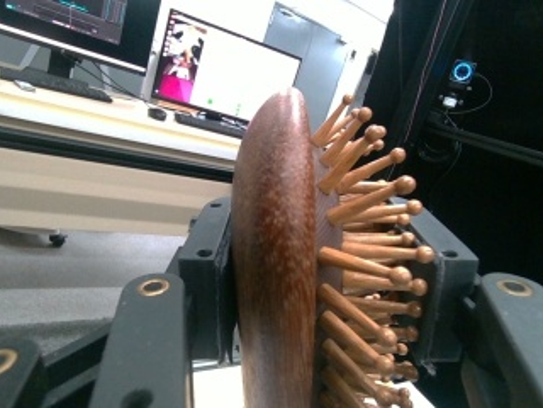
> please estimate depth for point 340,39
~12.9 feet.
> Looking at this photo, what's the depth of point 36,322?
~4.1 feet.
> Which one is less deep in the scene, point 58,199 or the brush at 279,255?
The brush at 279,255.
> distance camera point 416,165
~4.6 feet.
